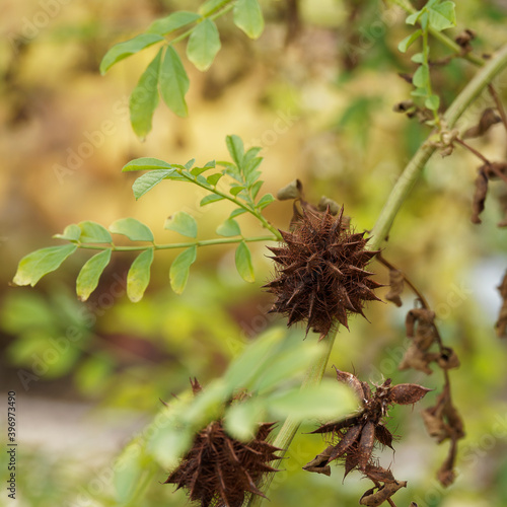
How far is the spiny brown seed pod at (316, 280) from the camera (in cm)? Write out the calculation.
Opposite edges: (325, 209), (325, 336)
True span ≈ 3.2 cm
Span in pixels = 336 - 209 = 127 px
Focal length ≈ 1930 px
Depth = focal length · true span / span in pixels = 1930 · 3.2 / 127 = 48.6 cm
